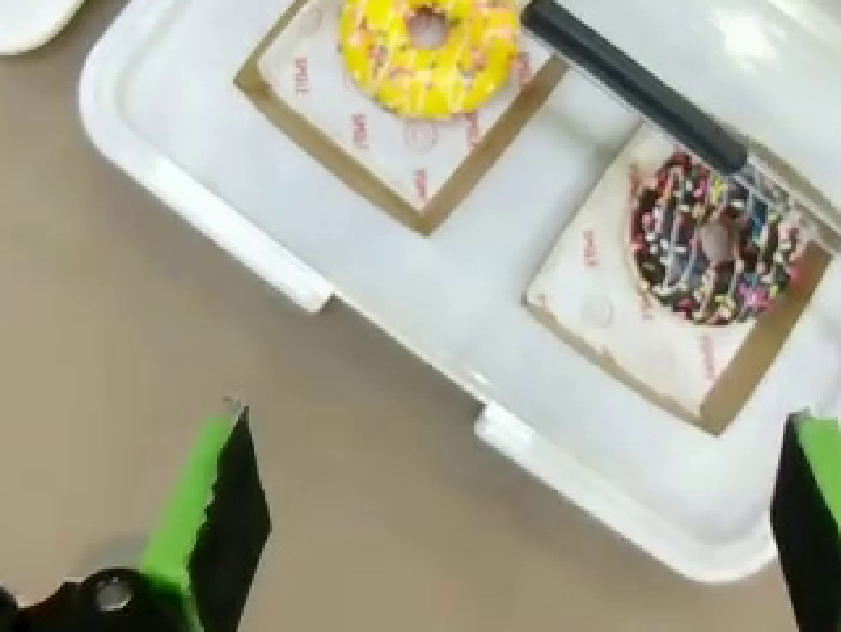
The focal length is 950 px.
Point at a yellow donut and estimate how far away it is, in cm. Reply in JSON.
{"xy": [425, 82], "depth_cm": 47.8}
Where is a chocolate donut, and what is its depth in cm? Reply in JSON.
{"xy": [716, 247], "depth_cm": 48.0}
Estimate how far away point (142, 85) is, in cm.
48.6
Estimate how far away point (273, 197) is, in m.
0.492
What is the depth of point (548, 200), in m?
0.505
